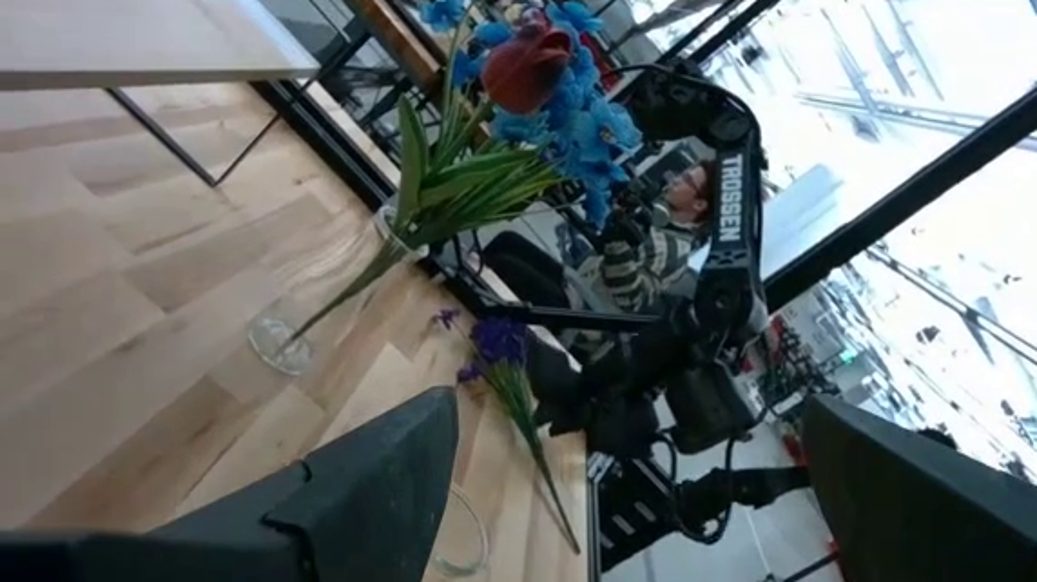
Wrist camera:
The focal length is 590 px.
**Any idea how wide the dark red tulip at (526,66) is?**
36 millimetres

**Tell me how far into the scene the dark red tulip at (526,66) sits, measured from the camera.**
292 millimetres

